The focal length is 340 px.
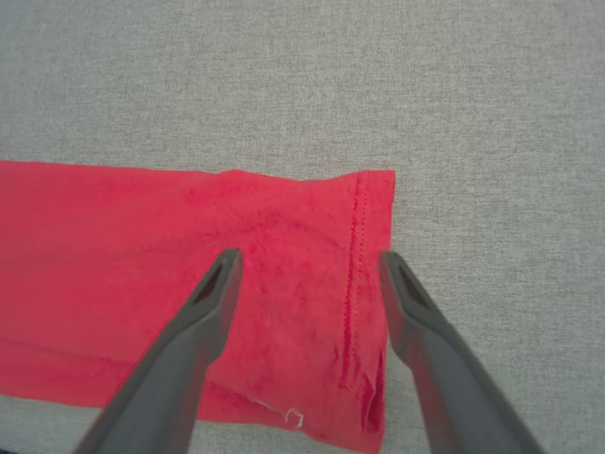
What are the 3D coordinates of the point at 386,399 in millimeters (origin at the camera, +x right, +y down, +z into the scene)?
(41, 84, 166)

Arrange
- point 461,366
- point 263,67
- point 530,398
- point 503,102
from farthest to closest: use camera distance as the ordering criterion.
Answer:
point 263,67 > point 503,102 > point 530,398 > point 461,366

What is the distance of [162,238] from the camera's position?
0.18m

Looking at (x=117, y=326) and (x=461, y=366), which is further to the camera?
(x=117, y=326)

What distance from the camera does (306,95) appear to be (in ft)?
0.63

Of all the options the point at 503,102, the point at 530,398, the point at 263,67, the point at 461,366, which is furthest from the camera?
the point at 263,67

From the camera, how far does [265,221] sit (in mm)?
173

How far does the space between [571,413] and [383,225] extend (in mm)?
122

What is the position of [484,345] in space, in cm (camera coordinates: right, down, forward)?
(8.7, 5.7, 16.3)

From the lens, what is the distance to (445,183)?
174 millimetres

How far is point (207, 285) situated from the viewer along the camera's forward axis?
8.8 centimetres

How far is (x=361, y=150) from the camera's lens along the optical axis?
0.18m

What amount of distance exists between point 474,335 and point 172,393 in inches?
5.85

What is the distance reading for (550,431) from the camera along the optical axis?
0.15m

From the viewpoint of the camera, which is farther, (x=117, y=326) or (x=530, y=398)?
(x=117, y=326)

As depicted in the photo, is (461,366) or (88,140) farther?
(88,140)

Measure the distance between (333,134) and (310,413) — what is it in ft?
0.46

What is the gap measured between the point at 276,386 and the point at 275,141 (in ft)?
0.41

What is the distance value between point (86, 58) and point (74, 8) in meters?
0.05

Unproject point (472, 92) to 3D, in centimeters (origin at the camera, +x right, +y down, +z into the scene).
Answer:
(9.0, -7.2, 18.1)

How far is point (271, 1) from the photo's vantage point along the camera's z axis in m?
0.21

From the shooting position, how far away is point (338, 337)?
0.514 feet

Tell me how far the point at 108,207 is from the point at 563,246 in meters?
0.24
